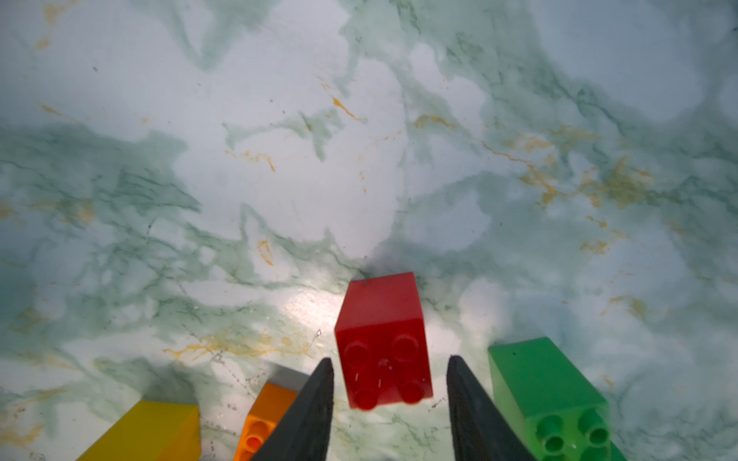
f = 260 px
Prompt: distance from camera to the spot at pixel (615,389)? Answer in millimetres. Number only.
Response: 140

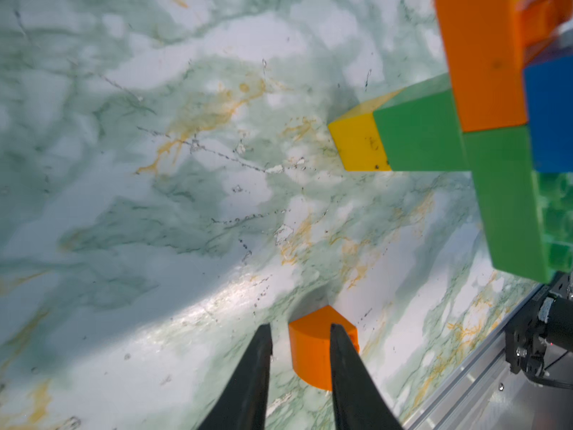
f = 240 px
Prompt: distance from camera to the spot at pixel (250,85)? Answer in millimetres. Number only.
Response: 126

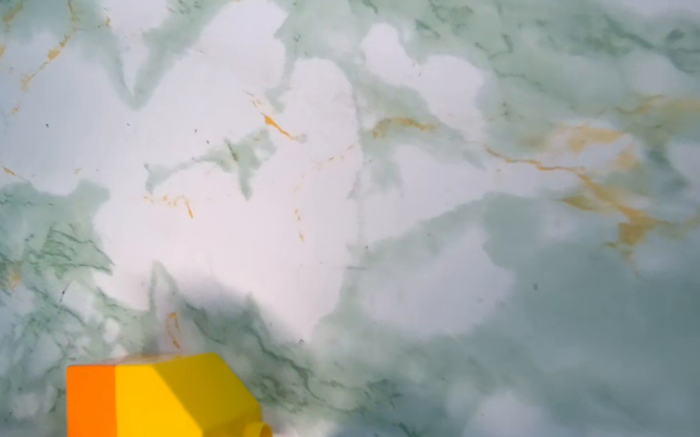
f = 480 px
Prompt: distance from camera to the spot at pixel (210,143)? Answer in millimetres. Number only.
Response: 153

